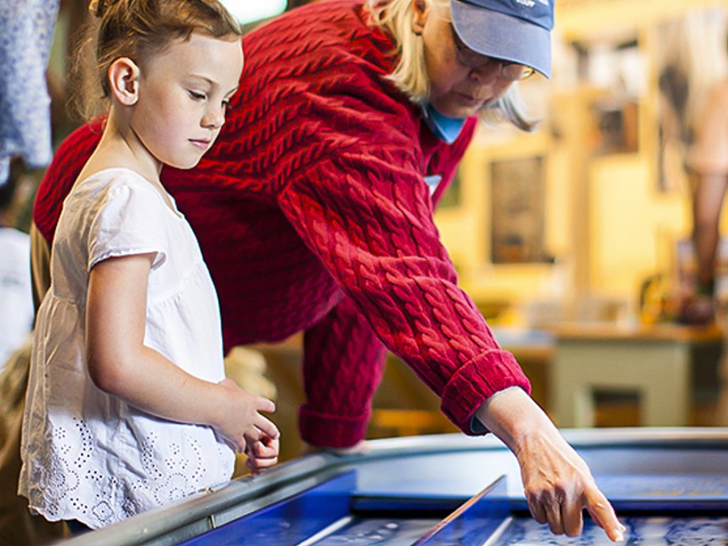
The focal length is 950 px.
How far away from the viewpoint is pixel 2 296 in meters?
2.07

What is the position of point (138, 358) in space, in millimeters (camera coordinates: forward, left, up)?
(836, 198, -75)

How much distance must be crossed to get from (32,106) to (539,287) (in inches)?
194

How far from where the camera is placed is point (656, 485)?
119 cm

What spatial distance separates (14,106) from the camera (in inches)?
67.6

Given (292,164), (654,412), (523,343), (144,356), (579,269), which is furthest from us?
(579,269)

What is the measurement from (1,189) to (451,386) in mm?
1525

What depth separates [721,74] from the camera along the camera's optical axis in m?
5.06

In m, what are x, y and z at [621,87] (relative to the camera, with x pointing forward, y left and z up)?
(5.70, -1.55, 1.12)

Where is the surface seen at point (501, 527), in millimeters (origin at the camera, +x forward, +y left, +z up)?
(1025, -149, -276)

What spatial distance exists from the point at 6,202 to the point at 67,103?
116cm

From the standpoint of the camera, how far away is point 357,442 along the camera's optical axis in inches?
51.3

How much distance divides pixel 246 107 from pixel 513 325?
442 cm

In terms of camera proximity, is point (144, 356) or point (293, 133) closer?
point (144, 356)

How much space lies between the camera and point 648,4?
18.5ft

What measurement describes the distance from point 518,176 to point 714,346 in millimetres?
2969

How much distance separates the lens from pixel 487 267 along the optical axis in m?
6.64

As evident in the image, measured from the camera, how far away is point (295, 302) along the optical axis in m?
1.27

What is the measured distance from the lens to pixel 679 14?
213 inches

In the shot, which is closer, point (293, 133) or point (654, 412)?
point (293, 133)

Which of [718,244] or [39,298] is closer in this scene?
[39,298]

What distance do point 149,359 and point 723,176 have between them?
2.90 metres

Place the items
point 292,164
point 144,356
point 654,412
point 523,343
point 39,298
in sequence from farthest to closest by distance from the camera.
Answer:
point 523,343, point 654,412, point 39,298, point 292,164, point 144,356
